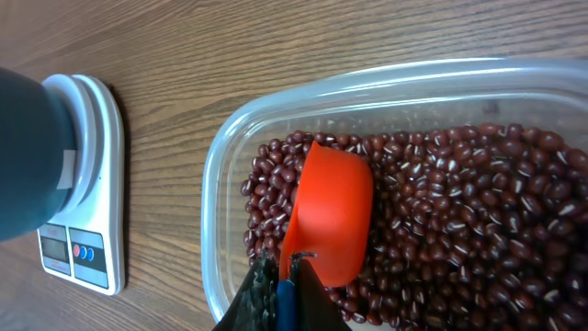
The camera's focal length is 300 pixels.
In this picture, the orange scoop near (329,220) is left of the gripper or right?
right
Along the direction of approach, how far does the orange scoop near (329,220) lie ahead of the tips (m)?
about 0.022 meters
